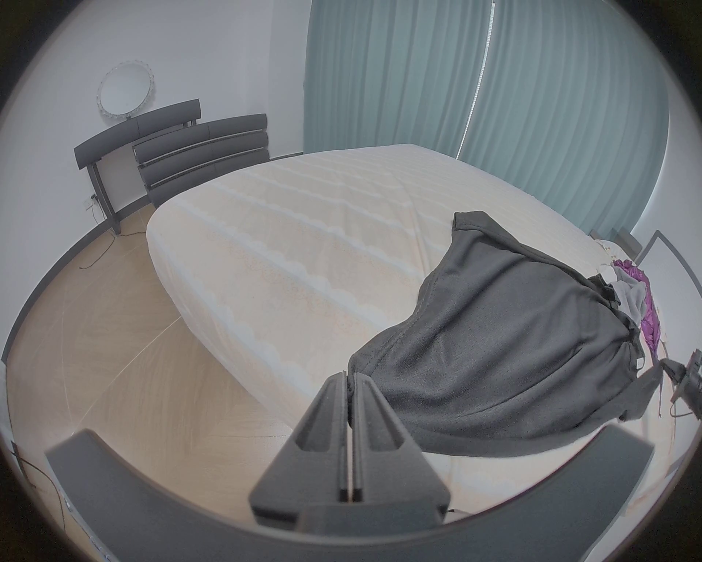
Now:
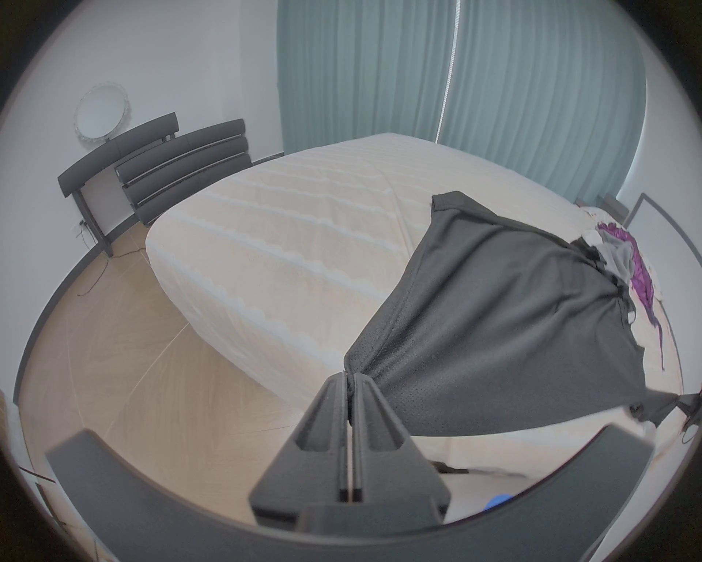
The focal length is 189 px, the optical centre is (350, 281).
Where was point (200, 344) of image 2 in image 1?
[192, 337]
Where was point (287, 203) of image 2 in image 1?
[297, 205]
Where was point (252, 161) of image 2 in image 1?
[271, 158]
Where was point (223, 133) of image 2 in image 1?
[245, 126]
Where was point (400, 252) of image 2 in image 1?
[417, 277]
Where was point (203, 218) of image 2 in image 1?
[206, 211]
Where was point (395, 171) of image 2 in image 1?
[416, 184]
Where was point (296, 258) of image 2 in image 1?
[298, 271]
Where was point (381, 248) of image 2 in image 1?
[396, 270]
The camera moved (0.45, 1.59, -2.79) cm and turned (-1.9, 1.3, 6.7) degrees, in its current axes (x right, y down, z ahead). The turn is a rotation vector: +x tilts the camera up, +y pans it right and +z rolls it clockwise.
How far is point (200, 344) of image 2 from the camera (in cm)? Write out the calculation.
In image 1: (192, 337)
Lens distortion: too large to triangulate
Estimated depth ≈ 53.5 cm
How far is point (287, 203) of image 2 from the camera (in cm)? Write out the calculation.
In image 1: (297, 205)
Lens distortion: small
Corrected for the turn = (297, 205) rotated by (1.9, -1.3, -6.7) degrees = (283, 204)
Shift in x = 283 − 287 = -4 px, too small to triangulate
Estimated depth ≈ 29.2 cm
